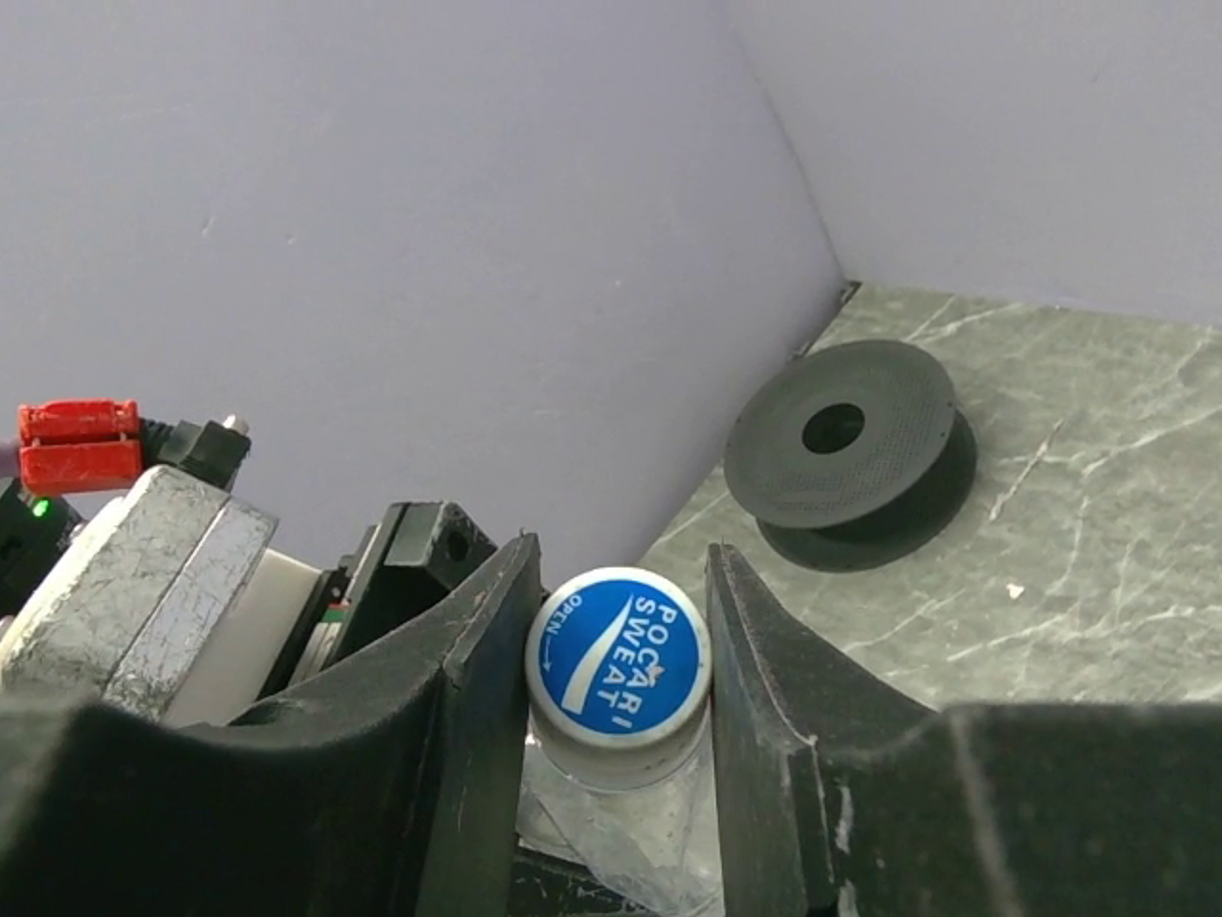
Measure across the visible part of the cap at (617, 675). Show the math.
Real size ≈ 3.3 cm
Edges: (617, 568), (617, 788)
Apparent size = 788 − 568 = 220 px
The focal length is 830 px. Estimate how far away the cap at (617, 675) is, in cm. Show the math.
Depth = focal length × real size / apparent size = 830 × 3.3 / 220 = 12.4 cm
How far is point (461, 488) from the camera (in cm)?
69.4
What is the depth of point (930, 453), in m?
0.61
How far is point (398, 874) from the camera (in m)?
0.07
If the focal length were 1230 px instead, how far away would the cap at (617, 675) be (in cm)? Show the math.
Depth = focal length × real size / apparent size = 1230 × 3.3 / 220 = 18.4 cm
